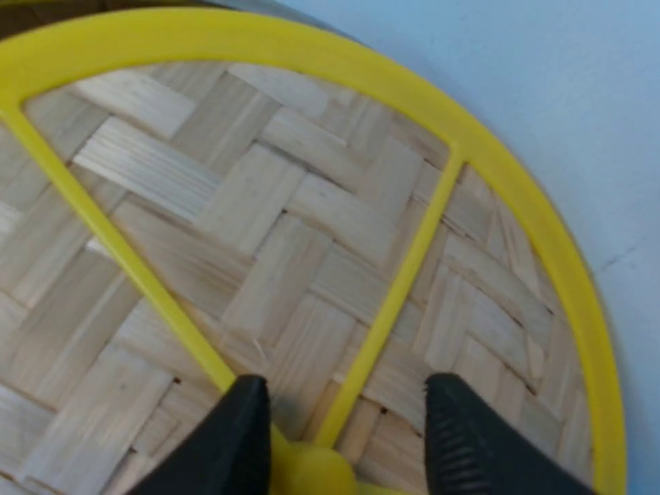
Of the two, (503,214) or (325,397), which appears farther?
(503,214)

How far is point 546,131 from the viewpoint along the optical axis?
176 millimetres

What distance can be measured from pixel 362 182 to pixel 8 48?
84 millimetres

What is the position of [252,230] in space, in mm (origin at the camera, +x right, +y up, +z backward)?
(-17, 4, -138)

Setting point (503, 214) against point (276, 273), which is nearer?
point (276, 273)

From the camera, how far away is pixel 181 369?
0.398 ft

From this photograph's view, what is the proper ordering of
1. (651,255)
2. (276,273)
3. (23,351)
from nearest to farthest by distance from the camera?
(23,351), (276,273), (651,255)

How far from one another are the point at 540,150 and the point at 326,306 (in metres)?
0.086

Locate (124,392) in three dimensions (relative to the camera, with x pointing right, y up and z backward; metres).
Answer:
(-0.039, -0.027, -0.117)

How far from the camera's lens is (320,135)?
157 millimetres

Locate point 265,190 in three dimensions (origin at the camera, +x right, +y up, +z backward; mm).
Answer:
(-15, 13, -144)

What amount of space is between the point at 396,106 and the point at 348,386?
80 millimetres

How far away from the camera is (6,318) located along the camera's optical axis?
11.7 centimetres

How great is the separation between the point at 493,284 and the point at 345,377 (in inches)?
2.08

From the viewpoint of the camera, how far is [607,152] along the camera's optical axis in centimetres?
16.2

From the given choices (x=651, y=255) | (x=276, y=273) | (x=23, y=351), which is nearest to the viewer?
(x=23, y=351)

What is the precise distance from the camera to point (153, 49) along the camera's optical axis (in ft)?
0.476

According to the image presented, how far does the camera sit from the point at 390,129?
16.9 centimetres

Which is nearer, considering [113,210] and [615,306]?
[113,210]

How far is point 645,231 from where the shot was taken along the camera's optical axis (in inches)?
6.40

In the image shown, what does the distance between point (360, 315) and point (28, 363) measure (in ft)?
0.223

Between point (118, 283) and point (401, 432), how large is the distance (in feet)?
0.220

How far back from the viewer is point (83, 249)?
12.4cm
